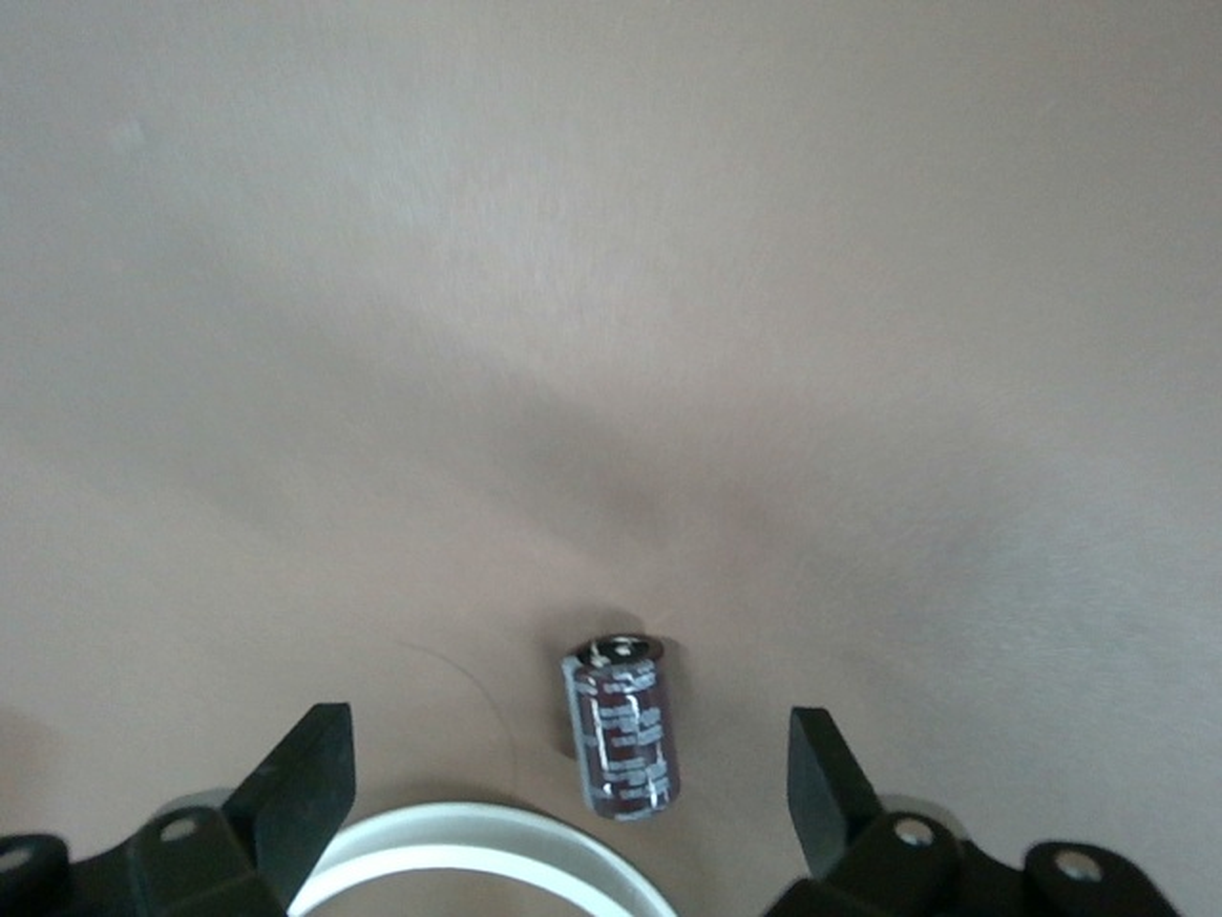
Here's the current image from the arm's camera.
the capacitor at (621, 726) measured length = 2.0 in.
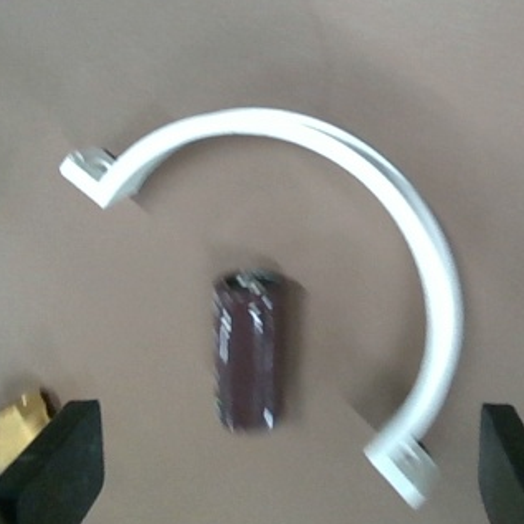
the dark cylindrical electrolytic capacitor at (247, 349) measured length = 2.6 in.
